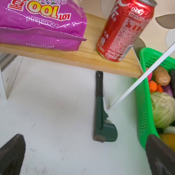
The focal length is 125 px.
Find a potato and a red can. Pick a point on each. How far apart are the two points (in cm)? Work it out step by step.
Potato: at (162, 75), depth ≈ 46.2 cm
Red can: at (126, 22), depth ≈ 19.6 cm
Gap across the image ≈ 23.9 cm
Depth gap = 46.2 − 19.6 = 26.6 cm
Total distance = √(gap across the image² + depth gap²) = √(23.9² + 26.6²) = 35.8 cm
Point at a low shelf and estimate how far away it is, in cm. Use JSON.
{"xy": [62, 55], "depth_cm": 22.8}
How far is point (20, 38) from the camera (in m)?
0.18
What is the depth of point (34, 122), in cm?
29.3
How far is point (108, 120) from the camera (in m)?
0.36
